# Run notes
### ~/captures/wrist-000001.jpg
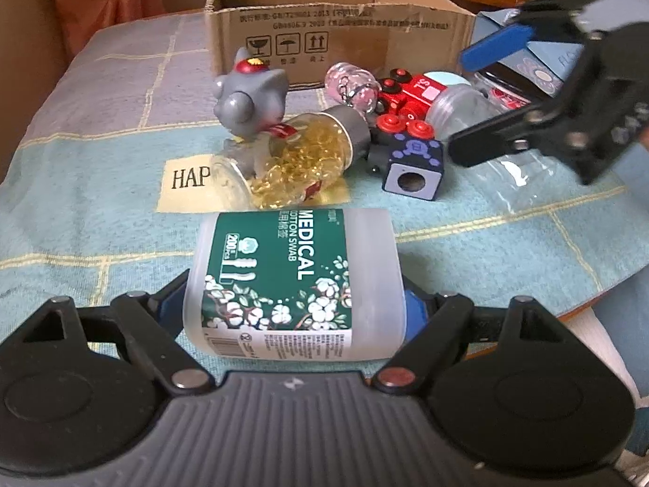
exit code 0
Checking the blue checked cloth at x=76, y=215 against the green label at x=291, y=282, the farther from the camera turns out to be the blue checked cloth.
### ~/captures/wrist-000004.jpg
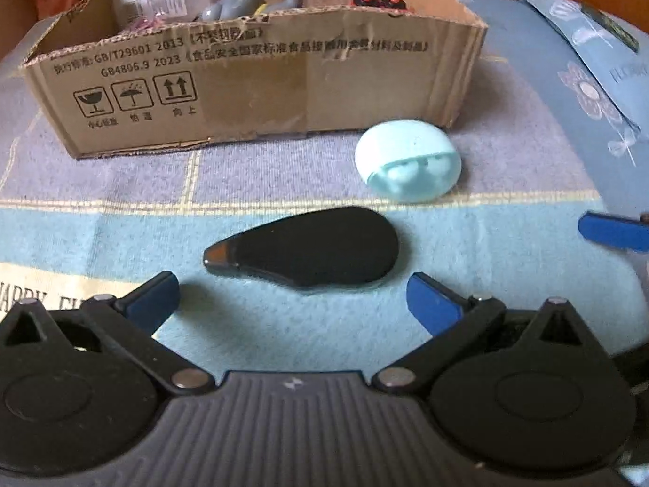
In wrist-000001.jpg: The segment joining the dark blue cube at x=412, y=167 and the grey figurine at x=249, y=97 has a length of 10.2 centimetres.
